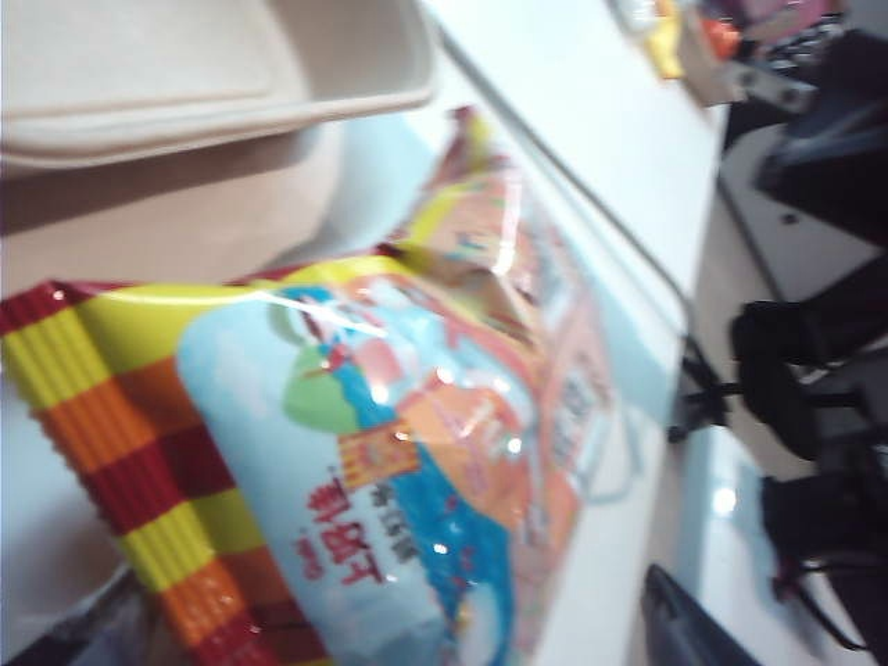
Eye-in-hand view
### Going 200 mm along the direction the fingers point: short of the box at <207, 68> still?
no

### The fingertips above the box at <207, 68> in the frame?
no

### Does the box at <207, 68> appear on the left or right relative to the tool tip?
left

